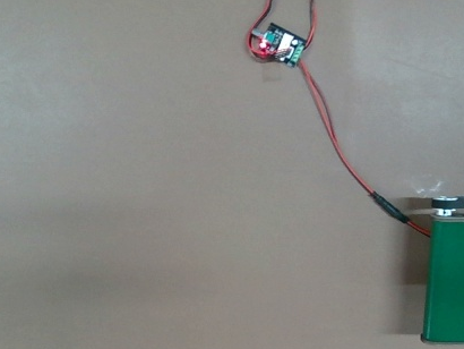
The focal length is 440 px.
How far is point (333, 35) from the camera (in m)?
0.530
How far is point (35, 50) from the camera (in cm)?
53.5
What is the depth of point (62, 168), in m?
0.562
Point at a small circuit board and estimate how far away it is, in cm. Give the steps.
Location: (281, 45)
Endpoints: (258, 34), (300, 55)
Size in the image = √((300 - 258)² + (55 - 34)²) = 47 px
True size ≈ 5.5 cm
Distance from the camera = focal length × true size / size in the image = 440 × 5.5 / 47 = 51.5 cm
